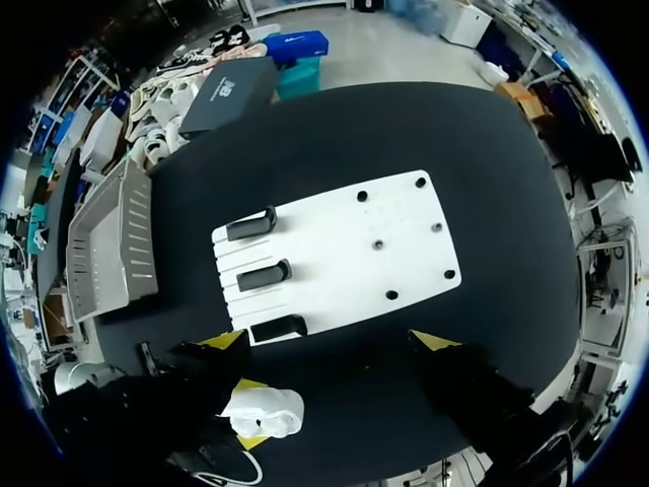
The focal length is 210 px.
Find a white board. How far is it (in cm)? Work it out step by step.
Pixel: (350, 249)
Opposite edges: (316, 195), (353, 323)
Span in the image = √((353 - 316)² + (323 - 195)²) = 133 px
Actual span ≈ 15.9 cm
Depth = focal length × actual span / span in the image = 210 × 15.9 / 133 = 25.1 cm
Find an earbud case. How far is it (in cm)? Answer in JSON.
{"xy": [266, 414], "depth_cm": 9.5}
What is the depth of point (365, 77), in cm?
110.1
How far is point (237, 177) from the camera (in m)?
0.269
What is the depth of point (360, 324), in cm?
24.7
